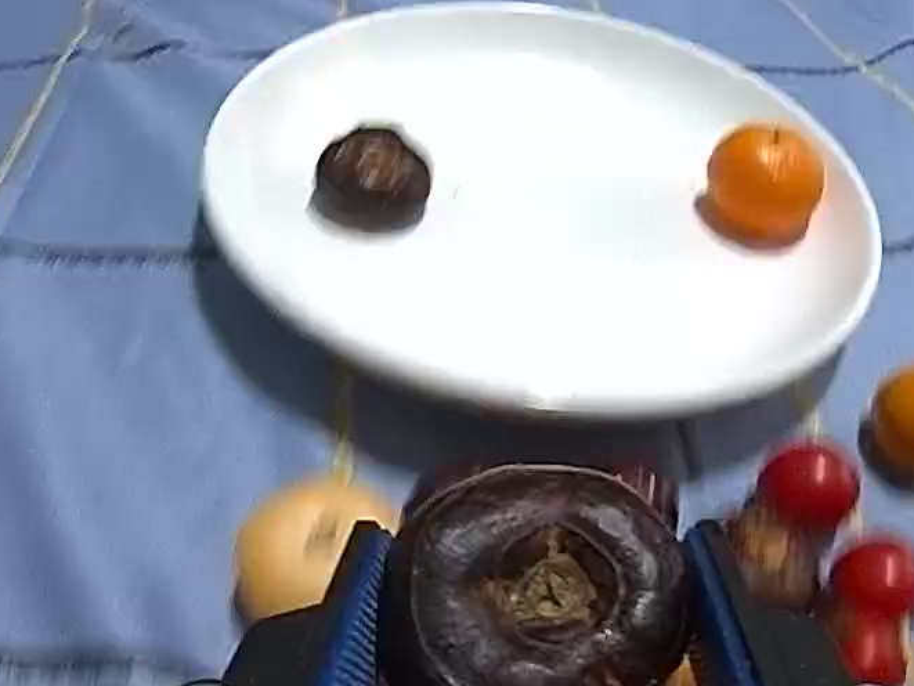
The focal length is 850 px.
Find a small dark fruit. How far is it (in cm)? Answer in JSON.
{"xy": [375, 176], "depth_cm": 29.7}
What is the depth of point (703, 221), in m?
0.34
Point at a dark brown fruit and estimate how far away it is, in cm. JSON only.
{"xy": [541, 616], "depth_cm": 10.3}
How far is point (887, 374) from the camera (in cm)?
30.3
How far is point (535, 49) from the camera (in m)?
0.40
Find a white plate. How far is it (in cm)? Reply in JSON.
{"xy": [548, 325], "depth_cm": 28.6}
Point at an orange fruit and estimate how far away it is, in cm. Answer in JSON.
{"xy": [765, 180], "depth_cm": 31.4}
